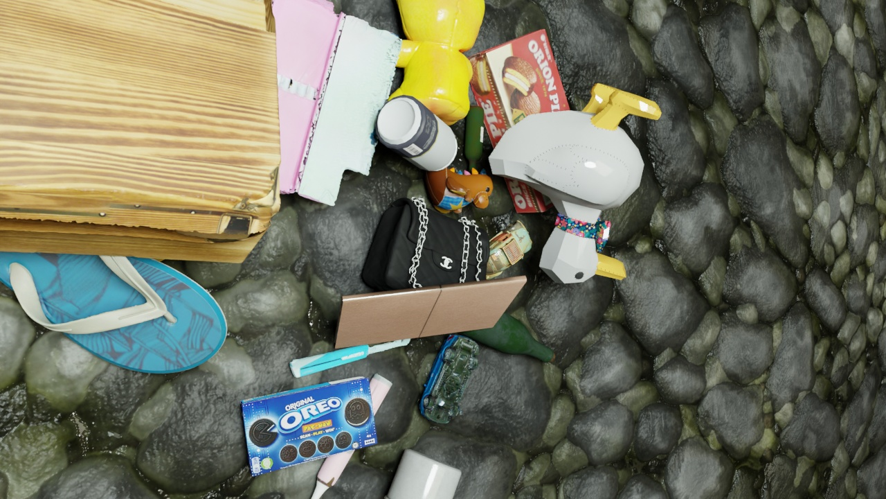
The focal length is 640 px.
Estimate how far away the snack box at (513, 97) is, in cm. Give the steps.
Opposite edges: (498, 44), (549, 206)
Actual size ≈ 24.3 cm
Size in the image = √((549 - 498)² + (206 - 44)²) = 170 px
Distance = focal length · actual size / size in the image = 640 · 24.3 / 170 = 91.5 cm
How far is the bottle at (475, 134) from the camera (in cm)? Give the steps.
Opposite edges: (475, 105), (471, 170)
Actual size ≈ 8.9 cm
Size in the image = √((475 - 471)² + (170 - 105)²) = 65 px
Distance = focal length · actual size / size in the image = 640 · 8.9 / 65 = 87.6 cm
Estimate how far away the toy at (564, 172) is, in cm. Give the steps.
Opposite edges: (595, 84), (594, 276)
Actual size ≈ 25.4 cm
Size in the image = √((595 - 594)² + (276 - 84)²) = 192 px
Distance = focal length · actual size / size in the image = 640 · 25.4 / 192 = 84.7 cm
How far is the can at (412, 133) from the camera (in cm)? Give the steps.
Opposite edges: (380, 109), (454, 159)
Actual size ≈ 10.9 cm
Size in the image = √((454 - 380)² + (159 - 109)²) = 89 px
Distance = focal length · actual size / size in the image = 640 · 10.9 / 89 = 78.4 cm
